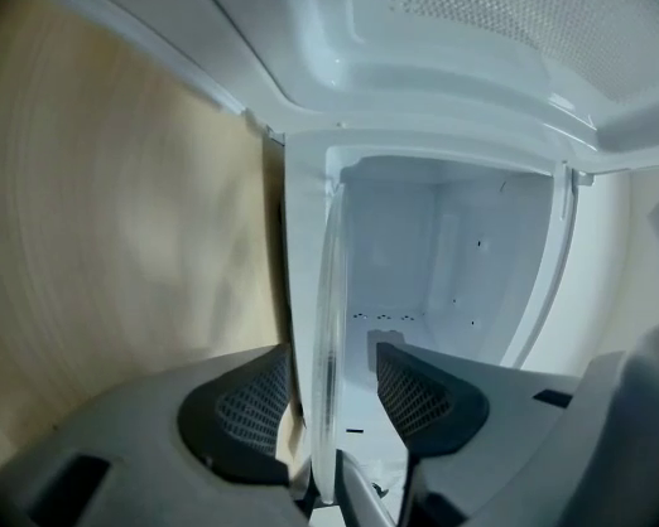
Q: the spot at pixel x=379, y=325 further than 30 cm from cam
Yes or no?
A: yes
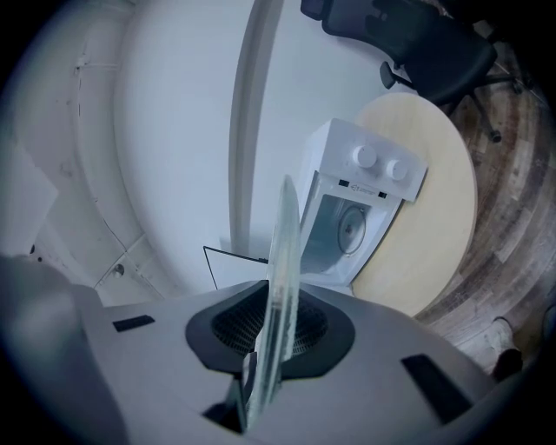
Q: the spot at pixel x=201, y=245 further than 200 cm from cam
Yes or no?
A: no
